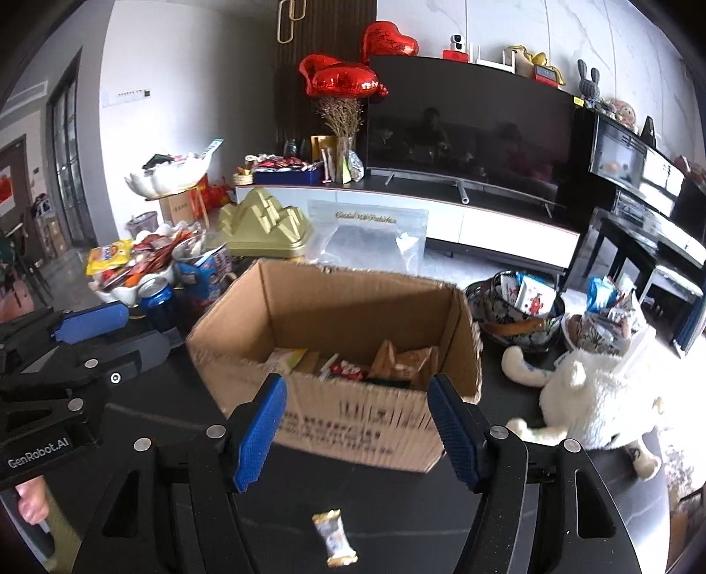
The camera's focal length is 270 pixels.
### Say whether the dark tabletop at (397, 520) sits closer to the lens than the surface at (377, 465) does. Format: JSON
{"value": true}

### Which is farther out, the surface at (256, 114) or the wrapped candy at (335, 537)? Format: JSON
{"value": "surface at (256, 114)"}

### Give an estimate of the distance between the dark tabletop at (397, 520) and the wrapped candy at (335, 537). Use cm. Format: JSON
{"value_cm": 6.5}

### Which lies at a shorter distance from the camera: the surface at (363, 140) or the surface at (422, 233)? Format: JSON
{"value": "surface at (422, 233)"}

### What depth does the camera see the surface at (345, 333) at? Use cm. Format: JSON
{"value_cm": 33.9}

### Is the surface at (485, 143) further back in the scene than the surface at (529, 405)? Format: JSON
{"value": true}

